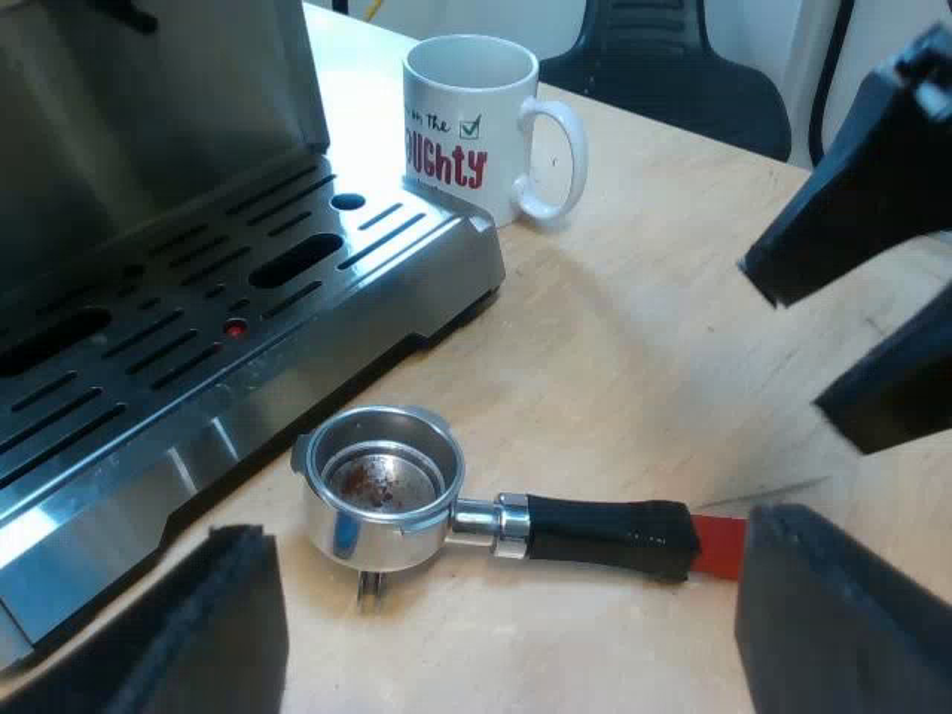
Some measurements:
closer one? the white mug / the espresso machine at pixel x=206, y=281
The espresso machine.
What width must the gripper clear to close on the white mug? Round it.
0.11 meters.
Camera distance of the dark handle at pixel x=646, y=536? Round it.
0.36 meters.
